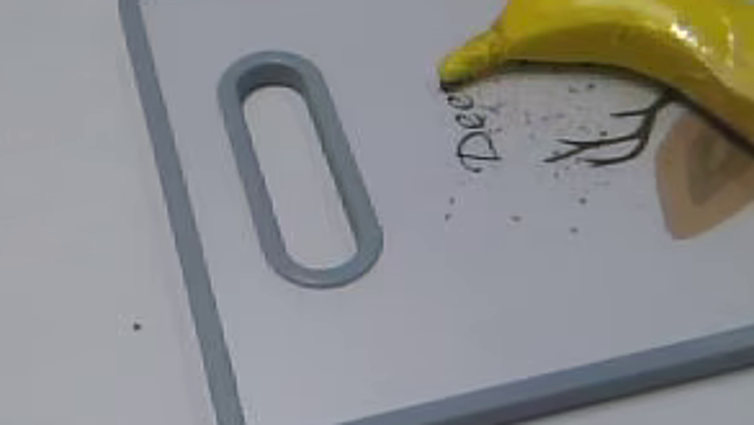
**If the banana seen at (x=654, y=21) got shoved toward the handle seen at (x=266, y=70), would it move to the right from the camera's view?**
no

**A box must be placed so both the banana seen at (x=654, y=21) and the handle seen at (x=266, y=70) are to its right in the image. Which one should it sit just beside, the banana seen at (x=654, y=21) or the handle seen at (x=266, y=70)?**
the handle

